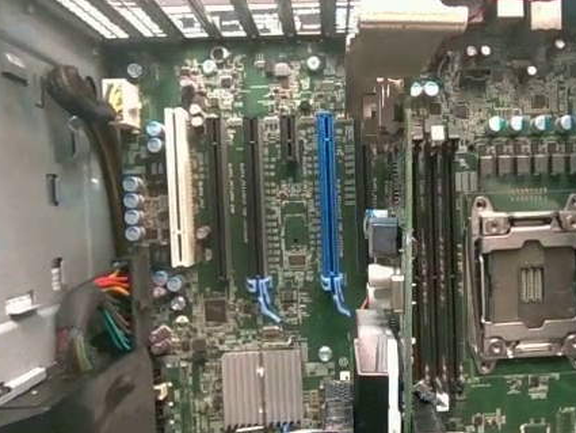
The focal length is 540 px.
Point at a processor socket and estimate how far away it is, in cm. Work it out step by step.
Pixel: (531, 295)
Opposite edges: (528, 211), (533, 356)
Size in the image = sqrt((533 - 528)^2 + (356 - 211)^2) = 145 px
True size: about 8.4 cm
Depth = focal length * true size / size in the image = 540 * 8.4 / 145 = 31.3 cm
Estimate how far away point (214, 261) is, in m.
0.303
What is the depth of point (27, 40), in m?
0.224
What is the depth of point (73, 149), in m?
0.260
